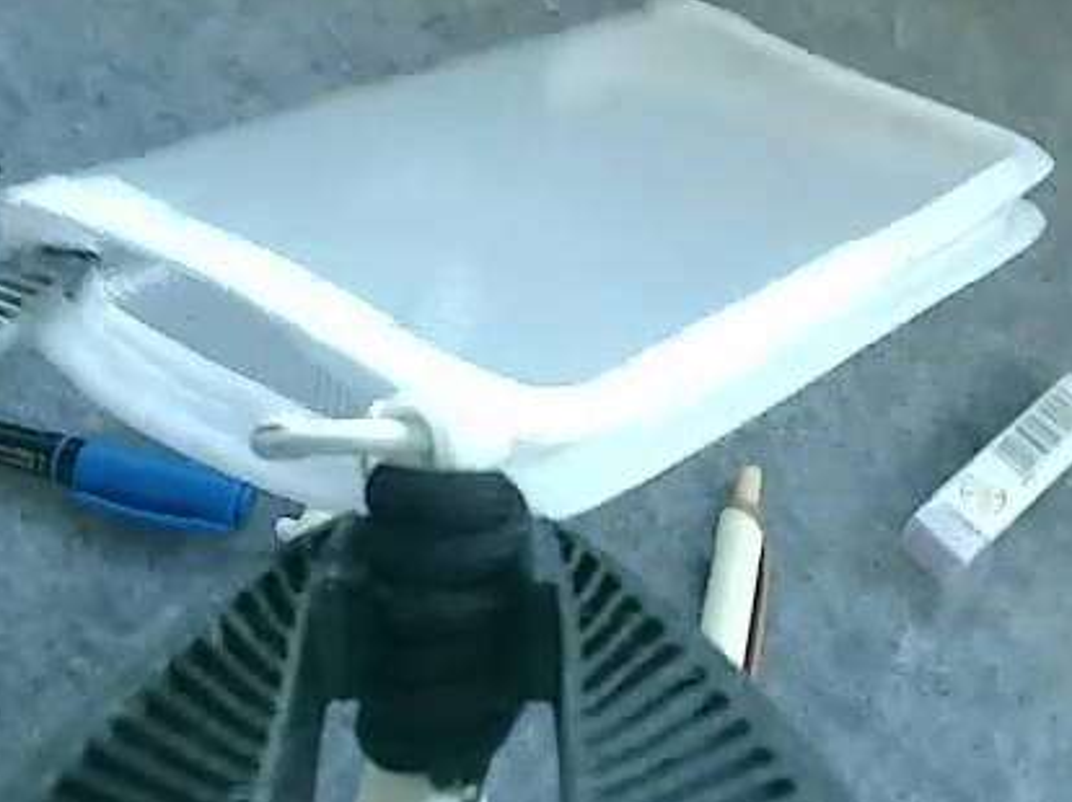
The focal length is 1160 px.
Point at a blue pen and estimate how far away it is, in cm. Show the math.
Position in the image: (138, 479)
Edge pixels: (85, 503), (100, 440)
Span in the image = sqrt((100 - 85)**2 + (503 - 440)**2) = 65 px
Physical span ~ 1.4 cm
Depth = focal length * physical span / span in the image = 1160 * 1.4 / 65 = 25.0 cm
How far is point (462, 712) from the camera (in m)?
0.120
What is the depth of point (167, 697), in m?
0.094
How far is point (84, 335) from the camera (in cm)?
17.5
